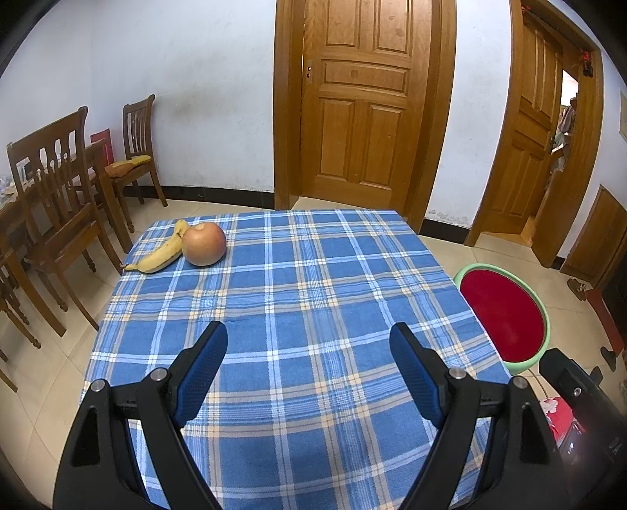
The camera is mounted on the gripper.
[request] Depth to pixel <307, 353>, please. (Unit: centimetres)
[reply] It's roughly 25.7 cm from the lens.
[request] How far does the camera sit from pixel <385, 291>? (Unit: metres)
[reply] Around 0.335 m.
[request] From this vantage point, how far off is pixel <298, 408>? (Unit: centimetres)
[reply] Somewhere near 20.6 cm.
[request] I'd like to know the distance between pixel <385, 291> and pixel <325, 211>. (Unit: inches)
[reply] Around 9.5 in, point to point.
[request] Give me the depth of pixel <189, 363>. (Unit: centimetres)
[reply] That's 7.6 cm.
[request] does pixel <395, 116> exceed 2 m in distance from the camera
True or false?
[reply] false
